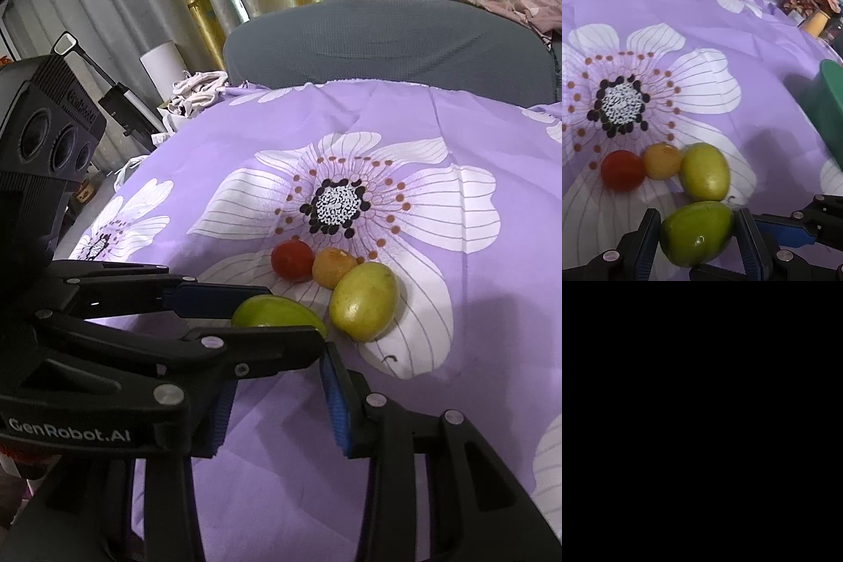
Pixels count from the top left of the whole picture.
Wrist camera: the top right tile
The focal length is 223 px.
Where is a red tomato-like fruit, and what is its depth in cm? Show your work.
Pixel: (623, 170)
Opposite edges: (621, 150), (624, 192)
Size in pixels = √((624 − 621)² + (192 − 150)²) = 42 px
Real size ≈ 2.6 cm
Depth = focal length × real size / size in pixels = 223 × 2.6 / 42 = 13.8 cm
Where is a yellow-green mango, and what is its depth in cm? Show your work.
Pixel: (705, 171)
Opposite edges: (678, 172), (730, 171)
Size in pixels = √((730 − 678)² + (172 − 171)²) = 52 px
Real size ≈ 3.6 cm
Depth = focal length × real size / size in pixels = 223 × 3.6 / 52 = 15.4 cm
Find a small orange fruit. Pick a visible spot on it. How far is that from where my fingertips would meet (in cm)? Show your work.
Where the fingertips would meet: pixel (699, 214), depth ≈ 13.1 cm
Small orange fruit: pixel (662, 160), depth ≈ 14.3 cm
Ahead = object depth − fingertip depth = 14.3 − 13.1 = 1.2 cm
Right of the fingertips ≈ -2.4 cm
Down from the fingertips ≈ -3.2 cm
Total distance = √(ahead² + right² + down²) = √(1.2² + (-2.4)² + (-3.2)²) = 4.2 cm
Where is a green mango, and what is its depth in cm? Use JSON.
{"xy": [698, 233], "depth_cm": 10.2}
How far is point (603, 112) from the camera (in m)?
0.149
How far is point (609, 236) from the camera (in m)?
0.119
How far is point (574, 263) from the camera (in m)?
0.095
